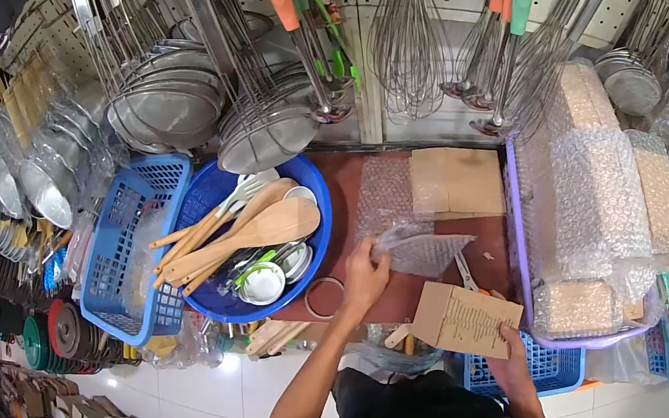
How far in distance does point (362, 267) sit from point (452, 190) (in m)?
0.29

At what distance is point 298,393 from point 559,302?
41.6 cm

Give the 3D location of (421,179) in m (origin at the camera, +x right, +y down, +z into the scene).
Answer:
(0.188, -0.066, 0.671)

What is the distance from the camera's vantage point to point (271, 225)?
58.2 cm

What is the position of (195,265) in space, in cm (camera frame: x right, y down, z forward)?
(-26.0, 9.7, 53.6)

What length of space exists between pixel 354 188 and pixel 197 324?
2.448 feet

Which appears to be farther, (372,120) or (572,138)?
(372,120)

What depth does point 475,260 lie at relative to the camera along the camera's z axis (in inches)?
23.55

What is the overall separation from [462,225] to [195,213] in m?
0.57

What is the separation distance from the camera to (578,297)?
37.3 cm

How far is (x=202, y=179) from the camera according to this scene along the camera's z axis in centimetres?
62.1

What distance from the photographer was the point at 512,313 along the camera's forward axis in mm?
371

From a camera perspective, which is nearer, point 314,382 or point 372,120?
point 314,382

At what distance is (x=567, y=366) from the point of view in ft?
2.31

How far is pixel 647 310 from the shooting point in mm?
346

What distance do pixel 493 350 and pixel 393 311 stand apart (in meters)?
0.25

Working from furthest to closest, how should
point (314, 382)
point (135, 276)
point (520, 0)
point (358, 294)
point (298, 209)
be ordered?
1. point (135, 276)
2. point (298, 209)
3. point (358, 294)
4. point (314, 382)
5. point (520, 0)

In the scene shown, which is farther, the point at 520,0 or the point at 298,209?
the point at 298,209

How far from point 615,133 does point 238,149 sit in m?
0.50

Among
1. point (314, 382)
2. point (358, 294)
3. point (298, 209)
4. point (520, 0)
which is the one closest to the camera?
point (520, 0)

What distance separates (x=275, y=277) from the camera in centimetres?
59.9

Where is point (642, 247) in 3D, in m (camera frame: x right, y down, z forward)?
(0.333, 0.037, 0.222)

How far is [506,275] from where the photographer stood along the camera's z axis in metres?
0.56
